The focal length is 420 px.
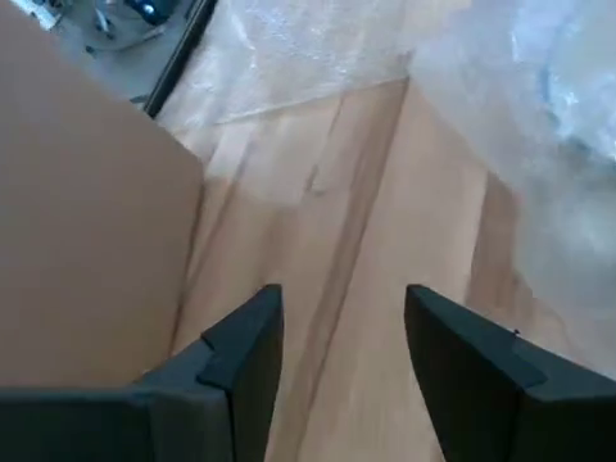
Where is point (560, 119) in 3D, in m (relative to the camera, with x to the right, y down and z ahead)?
(0.137, -0.060, 0.224)

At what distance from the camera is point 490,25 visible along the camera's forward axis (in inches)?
11.11

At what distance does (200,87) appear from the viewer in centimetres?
49.0

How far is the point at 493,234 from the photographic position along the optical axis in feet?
0.714

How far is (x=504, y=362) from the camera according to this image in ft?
0.212

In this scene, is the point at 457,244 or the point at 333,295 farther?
the point at 333,295

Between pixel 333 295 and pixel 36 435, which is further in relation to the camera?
pixel 333 295

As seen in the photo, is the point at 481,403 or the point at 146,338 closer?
the point at 481,403

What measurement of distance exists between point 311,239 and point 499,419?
0.230 metres

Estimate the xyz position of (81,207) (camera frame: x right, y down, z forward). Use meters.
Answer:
(-0.147, -0.015, 0.268)

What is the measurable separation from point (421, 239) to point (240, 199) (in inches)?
6.71

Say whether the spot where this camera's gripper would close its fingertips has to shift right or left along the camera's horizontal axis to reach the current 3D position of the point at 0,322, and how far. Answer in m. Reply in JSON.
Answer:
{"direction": "left", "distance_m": 0.173}

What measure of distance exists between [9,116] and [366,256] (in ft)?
0.732

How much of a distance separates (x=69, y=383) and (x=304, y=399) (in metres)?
0.140

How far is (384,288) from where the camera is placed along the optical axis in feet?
0.788

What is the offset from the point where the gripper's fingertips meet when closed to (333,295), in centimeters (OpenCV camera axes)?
(0.5, 2.0, 14.9)

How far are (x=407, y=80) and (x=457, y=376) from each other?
271mm

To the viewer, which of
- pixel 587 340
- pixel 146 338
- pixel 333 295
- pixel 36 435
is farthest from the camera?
pixel 146 338

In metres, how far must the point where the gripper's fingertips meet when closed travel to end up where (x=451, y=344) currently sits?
0.035

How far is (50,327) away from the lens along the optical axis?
23.9cm

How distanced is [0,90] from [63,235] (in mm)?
88

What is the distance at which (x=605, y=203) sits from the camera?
0.194 meters

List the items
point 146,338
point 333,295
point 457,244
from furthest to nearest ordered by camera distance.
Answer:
point 146,338 > point 333,295 > point 457,244

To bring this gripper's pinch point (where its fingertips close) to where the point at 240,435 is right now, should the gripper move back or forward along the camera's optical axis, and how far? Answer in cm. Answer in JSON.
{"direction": "back", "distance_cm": 4.5}

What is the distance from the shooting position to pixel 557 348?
0.179m

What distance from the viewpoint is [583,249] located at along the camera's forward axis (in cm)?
19.0

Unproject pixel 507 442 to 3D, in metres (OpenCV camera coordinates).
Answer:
(0.030, 0.032, 0.061)
